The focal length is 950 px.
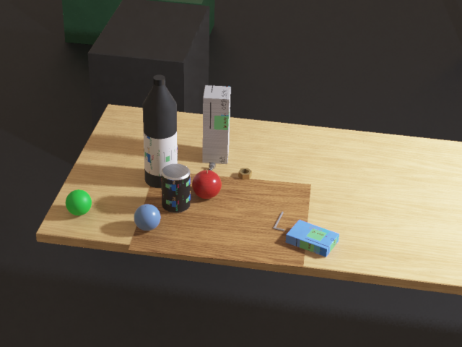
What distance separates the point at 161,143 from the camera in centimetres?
246.8

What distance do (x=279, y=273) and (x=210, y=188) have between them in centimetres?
129.7

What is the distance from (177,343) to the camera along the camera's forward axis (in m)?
3.362

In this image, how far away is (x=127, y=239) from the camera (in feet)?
7.741

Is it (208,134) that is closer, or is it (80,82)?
(208,134)

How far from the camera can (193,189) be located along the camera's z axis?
2.490 metres

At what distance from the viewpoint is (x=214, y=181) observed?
8.114 ft

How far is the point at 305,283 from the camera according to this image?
3651 millimetres

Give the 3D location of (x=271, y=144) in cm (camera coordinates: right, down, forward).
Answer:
(11.8, -8.5, 274.9)

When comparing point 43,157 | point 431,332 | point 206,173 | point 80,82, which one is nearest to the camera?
point 206,173

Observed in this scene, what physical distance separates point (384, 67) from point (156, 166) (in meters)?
2.907

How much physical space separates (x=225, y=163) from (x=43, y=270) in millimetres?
1305

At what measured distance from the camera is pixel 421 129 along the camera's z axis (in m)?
4.629

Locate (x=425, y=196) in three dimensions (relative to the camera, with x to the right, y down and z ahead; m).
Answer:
(0.522, 0.063, 2.547)

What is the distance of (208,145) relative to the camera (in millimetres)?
2624

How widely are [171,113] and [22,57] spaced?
293.6 cm

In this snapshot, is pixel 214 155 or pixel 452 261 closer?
pixel 452 261
